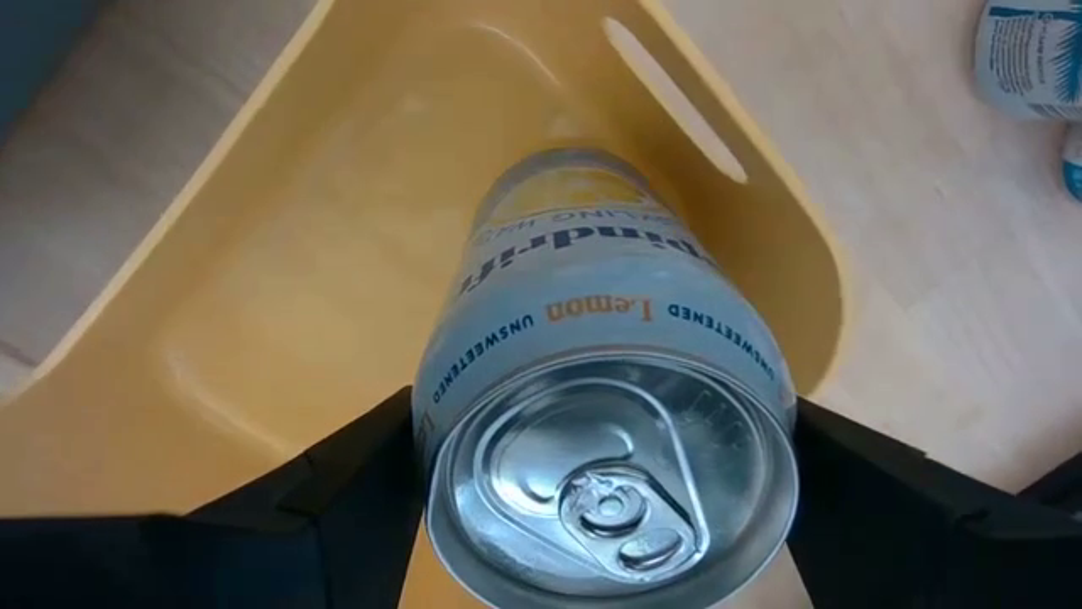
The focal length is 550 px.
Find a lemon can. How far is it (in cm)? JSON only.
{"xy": [611, 422], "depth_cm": 7.6}
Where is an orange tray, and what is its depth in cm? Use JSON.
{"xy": [305, 269], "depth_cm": 18.6}
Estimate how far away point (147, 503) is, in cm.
17.0
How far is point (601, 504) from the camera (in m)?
0.079
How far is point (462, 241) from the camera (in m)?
0.188
